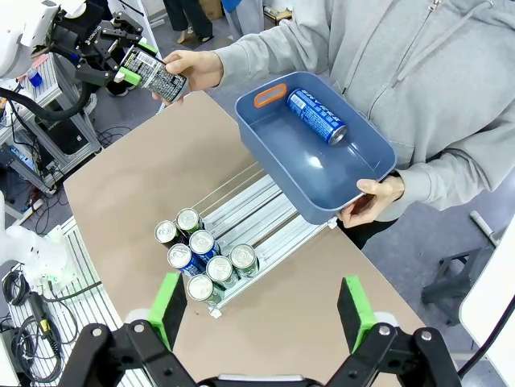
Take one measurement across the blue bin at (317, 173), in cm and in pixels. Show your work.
True size ≈ 28.4 cm
Edges: (267, 83), (358, 196)
Apparent size = √((358 − 267)² + (196 − 83)²) = 145 px
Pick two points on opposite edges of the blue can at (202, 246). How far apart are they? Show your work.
True size ≈ 5.0 cm
Edges: (194, 252), (213, 238)
Apparent size = √((213 − 194)² + (252 − 238)²) = 24 px
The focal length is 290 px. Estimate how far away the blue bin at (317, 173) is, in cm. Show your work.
Distance from the camera = focal length × true size ÷ apparent size = 290 × 28.4 ÷ 145 = 56.8 cm
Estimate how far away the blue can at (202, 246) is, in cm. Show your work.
Distance from the camera = focal length × true size ÷ apparent size = 290 × 5.0 ÷ 24 = 60.4 cm
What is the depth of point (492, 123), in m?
0.39
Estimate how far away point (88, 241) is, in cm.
74.9
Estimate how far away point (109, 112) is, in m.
2.15
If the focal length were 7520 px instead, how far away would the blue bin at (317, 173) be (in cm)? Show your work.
Distance from the camera = focal length × true size ÷ apparent size = 7520 × 28.4 ÷ 145 = 1472.9 cm
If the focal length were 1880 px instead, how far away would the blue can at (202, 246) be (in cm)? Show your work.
Distance from the camera = focal length × true size ÷ apparent size = 1880 × 5.0 ÷ 24 = 391.7 cm
